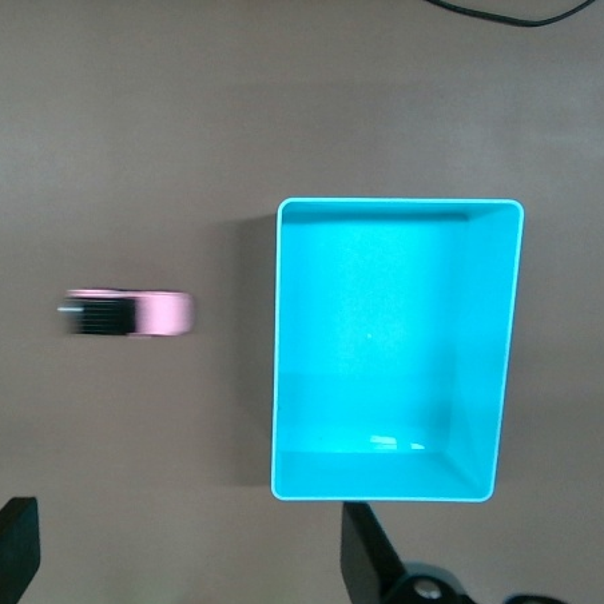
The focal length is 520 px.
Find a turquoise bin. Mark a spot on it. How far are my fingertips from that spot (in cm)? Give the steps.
Where the fingertips would meet: pixel (195, 511), depth ~ 16.4 cm
Turquoise bin: pixel (396, 287), depth ~ 59.6 cm
Ahead = object depth - fingertip depth = 59.6 - 16.4 = 43.2 cm
Right of the fingertips ~ 20.3 cm
Down from the fingertips ~ -10.0 cm
Distance = sqrt(ahead**2 + right**2 + down**2) = sqrt(43.2**2 + 20.3**2 + (-10.0)**2) = 48.8 cm
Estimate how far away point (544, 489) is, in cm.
63.6
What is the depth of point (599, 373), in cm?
60.8
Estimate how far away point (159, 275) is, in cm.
59.8
